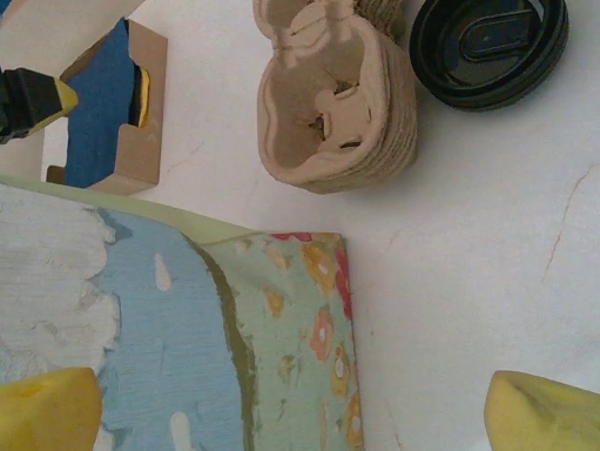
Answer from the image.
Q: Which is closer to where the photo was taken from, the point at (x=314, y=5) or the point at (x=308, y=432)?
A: The point at (x=308, y=432).
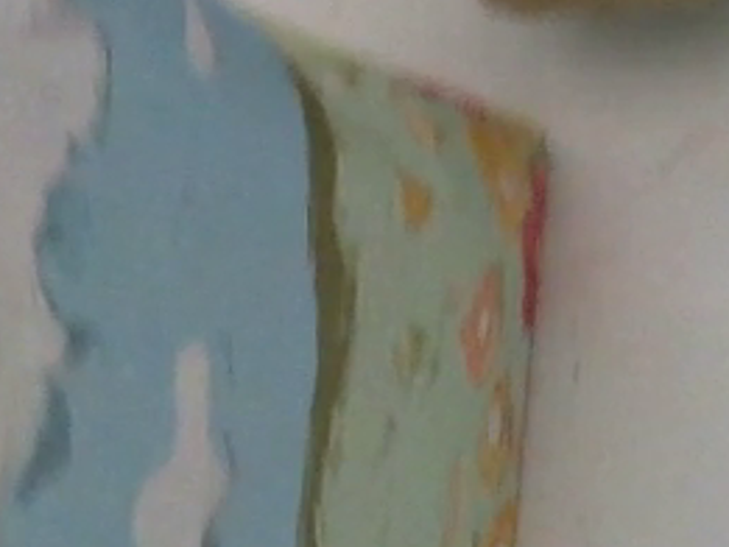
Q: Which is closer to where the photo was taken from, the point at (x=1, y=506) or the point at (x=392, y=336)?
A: The point at (x=1, y=506).
